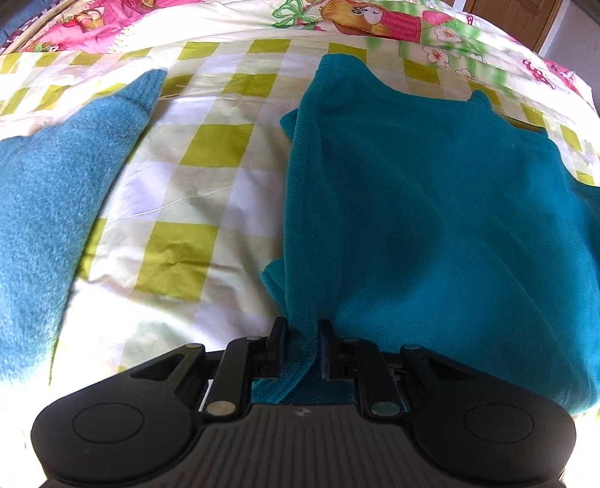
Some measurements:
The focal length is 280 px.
[request] Tell me if the surface at (353, 348) is farther away than the surface at (438, 332). Return a boolean.
[reply] false
[request] Checking: how far is the surface at (515, 192) from my camera right now?
[reply] Roughly 200 mm.
[request] Find the real distance, not the image one, between the surface at (357, 314) and the surface at (339, 149).
[reply] Approximately 117 mm.
[request] Distance from the surface at (353, 348) to the surface at (515, 192)?
[reply] 228 mm or so.
[request] Determine the distance from the surface at (438, 332) to the surface at (73, 230).
[reply] Around 271 mm, point to point.
[request] If I'm looking through this camera, how far away is the surface at (73, 230)?
[reply] It's roughly 164 mm from the lens.
